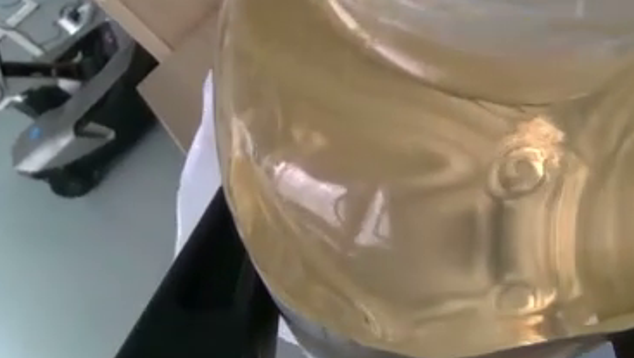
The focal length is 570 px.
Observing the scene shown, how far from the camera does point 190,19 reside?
728 millimetres

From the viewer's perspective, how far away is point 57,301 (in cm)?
176.6

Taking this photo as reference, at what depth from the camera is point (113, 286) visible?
66.39 inches

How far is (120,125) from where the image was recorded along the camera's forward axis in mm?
1885

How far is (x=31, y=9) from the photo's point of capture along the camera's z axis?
9.124 feet

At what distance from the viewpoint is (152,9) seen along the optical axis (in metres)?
0.70

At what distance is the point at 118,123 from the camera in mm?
1877

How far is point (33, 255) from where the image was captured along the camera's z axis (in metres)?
1.95

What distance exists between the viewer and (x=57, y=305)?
1.76 meters
